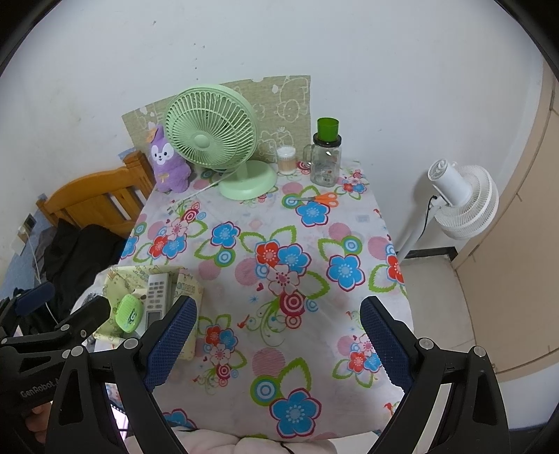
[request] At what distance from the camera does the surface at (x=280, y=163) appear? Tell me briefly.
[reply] Looks like 0.600 m.
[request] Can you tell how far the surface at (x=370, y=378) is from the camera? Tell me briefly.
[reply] Roughly 0.288 m from the viewpoint.
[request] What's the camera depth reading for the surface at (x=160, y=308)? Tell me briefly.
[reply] 0.314 m.
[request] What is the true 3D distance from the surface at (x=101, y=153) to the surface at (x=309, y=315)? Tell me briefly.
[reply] 0.896 m or so.
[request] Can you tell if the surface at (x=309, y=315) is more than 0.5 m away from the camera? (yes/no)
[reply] No
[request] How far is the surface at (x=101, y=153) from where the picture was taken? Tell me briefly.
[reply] The depth is 0.570 m.
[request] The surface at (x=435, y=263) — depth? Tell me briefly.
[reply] The depth is 1.159 m.
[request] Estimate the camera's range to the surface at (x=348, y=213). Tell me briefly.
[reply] The surface at (x=348, y=213) sits about 0.514 m away.
